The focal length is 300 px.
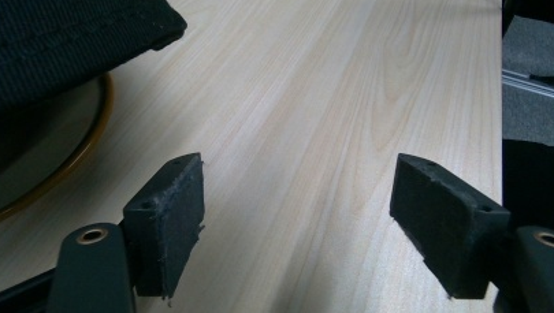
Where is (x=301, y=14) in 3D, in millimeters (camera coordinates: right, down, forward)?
(21, -122, 253)

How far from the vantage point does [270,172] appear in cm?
16.5

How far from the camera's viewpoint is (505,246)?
0.225 feet

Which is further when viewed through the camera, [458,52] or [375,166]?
[458,52]

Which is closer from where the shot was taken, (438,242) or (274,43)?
(438,242)

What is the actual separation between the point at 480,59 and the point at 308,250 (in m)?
0.204

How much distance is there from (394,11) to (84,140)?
0.262 metres

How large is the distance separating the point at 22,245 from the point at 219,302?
0.098m

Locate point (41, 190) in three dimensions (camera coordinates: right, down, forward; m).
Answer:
(-0.122, 0.018, 0.151)

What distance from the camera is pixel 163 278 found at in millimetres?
70

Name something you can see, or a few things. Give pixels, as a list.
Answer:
- thin gold-coloured ring [85,148]

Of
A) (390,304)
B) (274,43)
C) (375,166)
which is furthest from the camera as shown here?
(274,43)

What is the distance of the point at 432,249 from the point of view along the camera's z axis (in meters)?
0.082

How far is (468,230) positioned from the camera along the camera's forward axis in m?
0.070

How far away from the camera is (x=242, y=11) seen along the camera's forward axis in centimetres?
25.2

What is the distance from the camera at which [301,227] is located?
0.485ft

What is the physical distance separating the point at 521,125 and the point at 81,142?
1363mm

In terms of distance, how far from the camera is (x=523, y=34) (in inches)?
55.74
